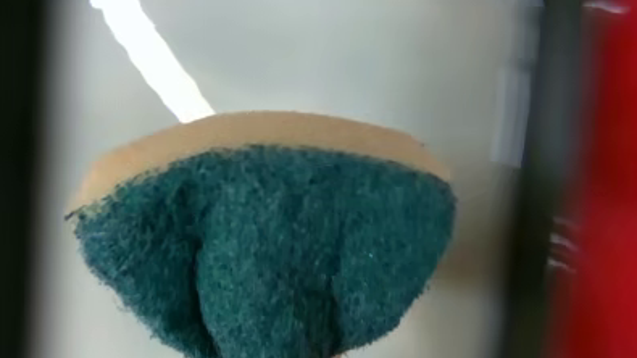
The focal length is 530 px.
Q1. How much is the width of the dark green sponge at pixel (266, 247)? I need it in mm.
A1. The dark green sponge at pixel (266, 247): about 41 mm.

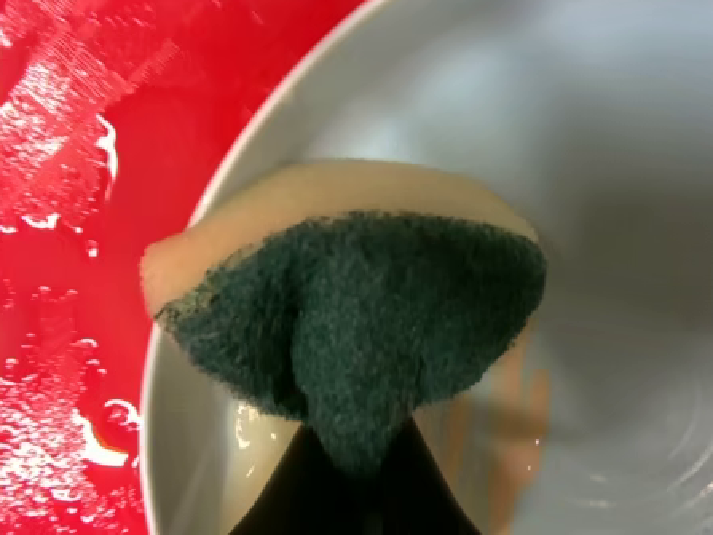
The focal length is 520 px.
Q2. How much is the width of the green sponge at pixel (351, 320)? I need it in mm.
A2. The green sponge at pixel (351, 320): about 41 mm.

